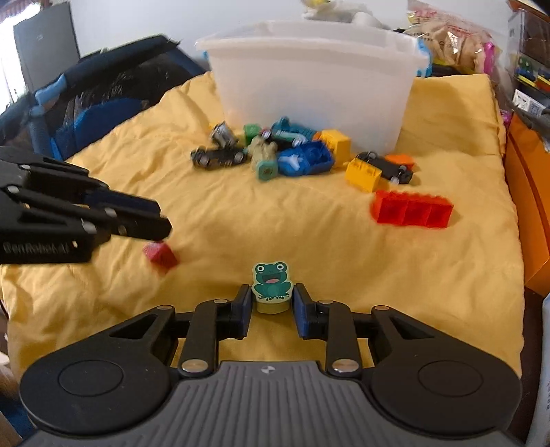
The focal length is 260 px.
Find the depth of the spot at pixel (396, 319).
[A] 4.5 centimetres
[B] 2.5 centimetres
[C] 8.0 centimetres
[C] 8.0 centimetres
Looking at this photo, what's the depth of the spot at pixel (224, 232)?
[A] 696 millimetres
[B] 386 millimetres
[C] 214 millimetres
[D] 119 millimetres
[C] 214 millimetres
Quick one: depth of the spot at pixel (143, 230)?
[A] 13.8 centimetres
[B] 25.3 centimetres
[A] 13.8 centimetres
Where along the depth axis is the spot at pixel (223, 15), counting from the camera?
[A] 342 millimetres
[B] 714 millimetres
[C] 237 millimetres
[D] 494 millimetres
[B] 714 millimetres
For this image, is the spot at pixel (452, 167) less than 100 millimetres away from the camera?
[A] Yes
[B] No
[B] No
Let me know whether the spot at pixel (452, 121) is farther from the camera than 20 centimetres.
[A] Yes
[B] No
[A] Yes
